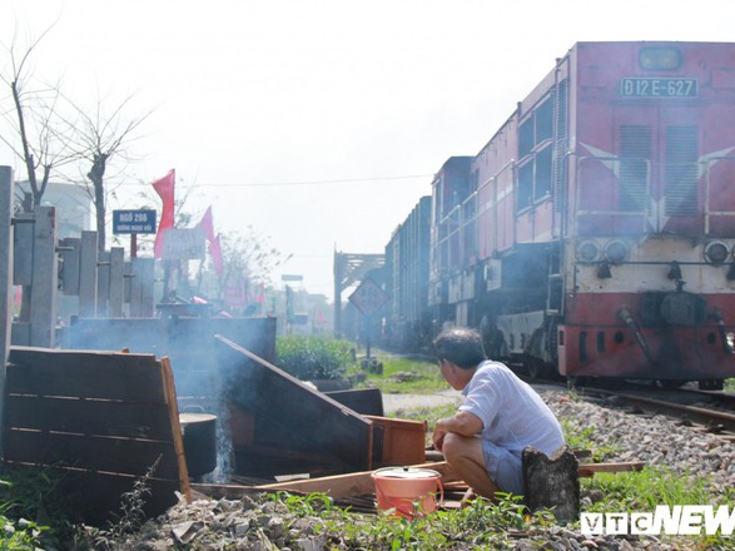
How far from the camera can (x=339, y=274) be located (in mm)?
58227

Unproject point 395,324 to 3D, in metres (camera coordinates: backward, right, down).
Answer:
(-34.50, 1.16, 2.07)

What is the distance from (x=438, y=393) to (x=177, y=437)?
9.10 metres

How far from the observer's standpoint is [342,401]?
6.93 m

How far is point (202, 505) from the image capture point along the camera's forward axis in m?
4.01

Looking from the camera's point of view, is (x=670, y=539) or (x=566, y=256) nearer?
(x=670, y=539)

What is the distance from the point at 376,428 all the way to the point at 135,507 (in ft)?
6.64

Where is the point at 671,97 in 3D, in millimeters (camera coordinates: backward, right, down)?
(-10220, 3784, -2219)

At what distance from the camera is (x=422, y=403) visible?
1128 cm

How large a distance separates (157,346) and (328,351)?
29.5ft

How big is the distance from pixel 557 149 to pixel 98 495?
8.19m

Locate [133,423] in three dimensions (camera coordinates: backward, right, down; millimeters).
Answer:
(-4219, -1199, 760)

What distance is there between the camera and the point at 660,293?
9.90m

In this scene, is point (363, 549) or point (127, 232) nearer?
point (363, 549)

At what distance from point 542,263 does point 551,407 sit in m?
3.20

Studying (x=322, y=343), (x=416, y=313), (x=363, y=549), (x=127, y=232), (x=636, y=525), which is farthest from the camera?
(x=416, y=313)

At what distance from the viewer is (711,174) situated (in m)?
10.2

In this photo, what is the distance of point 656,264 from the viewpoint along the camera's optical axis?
996cm

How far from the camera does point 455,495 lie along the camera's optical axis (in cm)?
519

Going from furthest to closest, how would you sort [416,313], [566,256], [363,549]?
[416,313]
[566,256]
[363,549]

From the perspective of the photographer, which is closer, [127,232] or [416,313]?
[127,232]

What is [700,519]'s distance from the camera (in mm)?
4169

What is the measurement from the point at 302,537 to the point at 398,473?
95 centimetres
